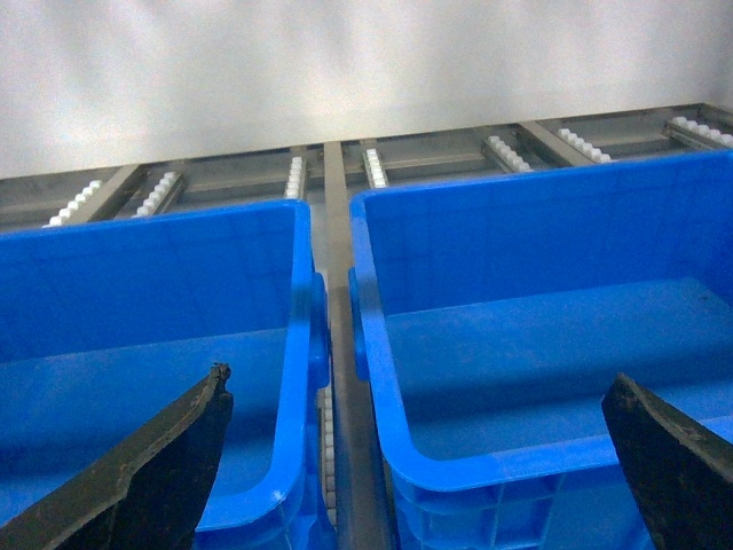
<question>camera view, up or down, to get the fingers pointed at the grey divider bar seen at (360, 474)</question>
<answer>down</answer>
<question>In order to align with the grey divider bar seen at (360, 474), should the arm translate left or right?</question>
<answer>left</answer>
<question>Along the approach direction, how far is the grey divider bar seen at (360, 474) past the fingertips? Use cm.</question>
<answer>17.2 centimeters</answer>
